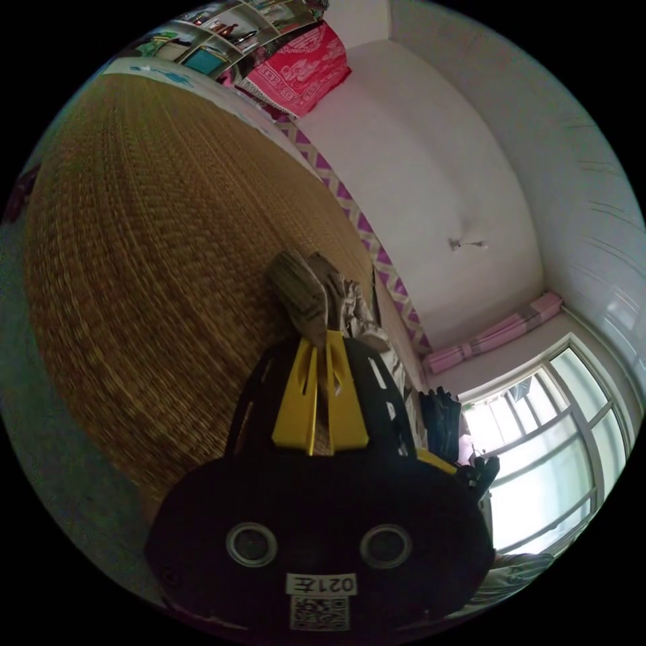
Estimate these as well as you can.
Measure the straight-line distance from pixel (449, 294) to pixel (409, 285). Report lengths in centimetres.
Roughly 62.3cm.
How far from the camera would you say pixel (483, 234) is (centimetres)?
About 181.0cm.
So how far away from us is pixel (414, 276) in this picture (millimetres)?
Depth: 2380mm.
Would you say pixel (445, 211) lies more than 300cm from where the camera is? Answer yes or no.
no
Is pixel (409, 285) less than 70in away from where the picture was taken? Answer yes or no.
no
